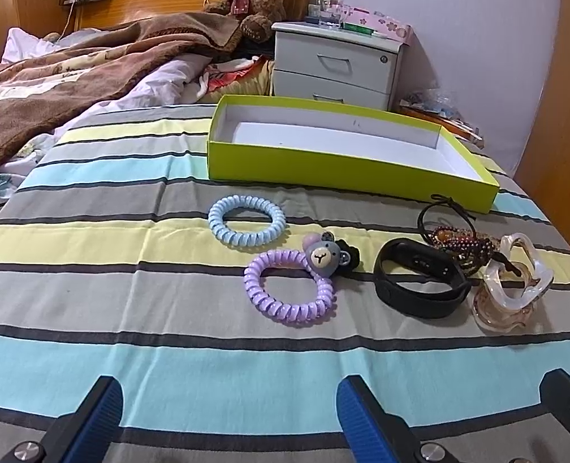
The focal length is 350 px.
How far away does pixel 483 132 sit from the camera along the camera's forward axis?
1306mm

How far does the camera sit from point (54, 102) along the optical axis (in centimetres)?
58.1

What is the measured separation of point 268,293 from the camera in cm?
19.2

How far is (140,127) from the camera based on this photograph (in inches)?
14.56

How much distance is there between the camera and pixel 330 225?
25.0cm

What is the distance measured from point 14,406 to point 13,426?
0.01 meters

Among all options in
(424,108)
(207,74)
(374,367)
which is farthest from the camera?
(424,108)

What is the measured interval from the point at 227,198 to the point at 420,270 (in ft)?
0.47

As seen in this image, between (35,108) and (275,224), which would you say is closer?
(275,224)

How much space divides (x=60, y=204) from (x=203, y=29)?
1.05 m

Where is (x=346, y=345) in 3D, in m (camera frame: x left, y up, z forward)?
(-0.033, -0.057, 0.171)

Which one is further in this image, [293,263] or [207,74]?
[207,74]

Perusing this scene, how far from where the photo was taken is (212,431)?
0.12 m

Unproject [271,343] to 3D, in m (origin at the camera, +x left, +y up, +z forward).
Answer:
(0.006, -0.055, 0.166)

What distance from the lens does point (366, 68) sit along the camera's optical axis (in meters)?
0.97

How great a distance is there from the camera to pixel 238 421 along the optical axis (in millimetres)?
131

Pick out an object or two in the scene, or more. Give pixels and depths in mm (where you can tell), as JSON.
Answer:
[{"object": "blue coil hair tie", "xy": [246, 240]}, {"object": "grey nightstand", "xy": [338, 64], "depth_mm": 995}, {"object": "empty lime-green box", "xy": [346, 174], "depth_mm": 282}, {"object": "purple coil tie", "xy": [293, 314]}, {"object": "black wristband", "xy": [414, 302], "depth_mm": 188}]

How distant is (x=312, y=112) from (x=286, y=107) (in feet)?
0.10
